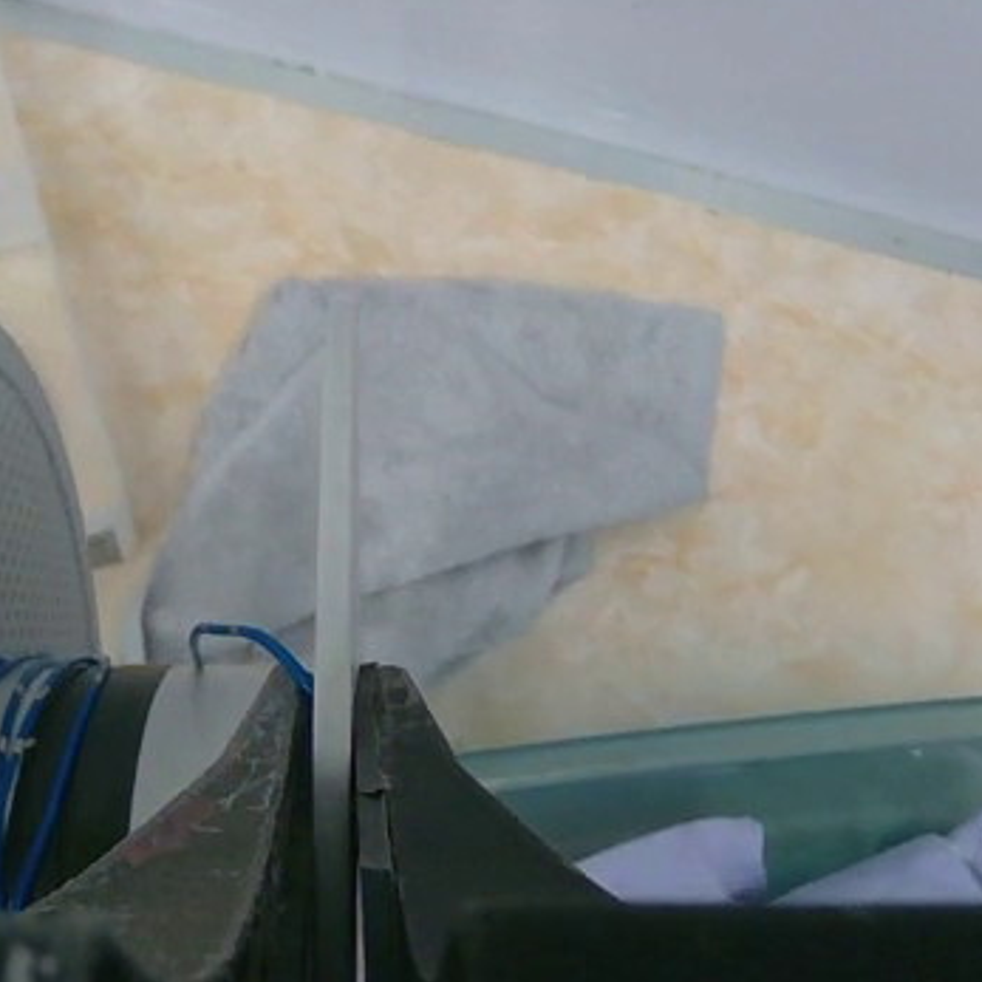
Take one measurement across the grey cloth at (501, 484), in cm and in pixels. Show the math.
True span ≈ 19.6 cm
Edges: (195, 461), (700, 500)
Span in the image = sqrt((700 - 195)^2 + (500 - 461)^2) = 507 px
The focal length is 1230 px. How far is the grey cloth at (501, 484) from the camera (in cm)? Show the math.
Depth = focal length * true span / span in the image = 1230 * 19.6 / 507 = 47.6 cm
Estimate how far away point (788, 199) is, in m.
0.563
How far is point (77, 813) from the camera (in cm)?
17.1
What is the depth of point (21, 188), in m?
0.488
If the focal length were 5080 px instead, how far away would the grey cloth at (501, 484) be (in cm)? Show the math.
Depth = focal length * true span / span in the image = 5080 * 19.6 / 507 = 196.4 cm
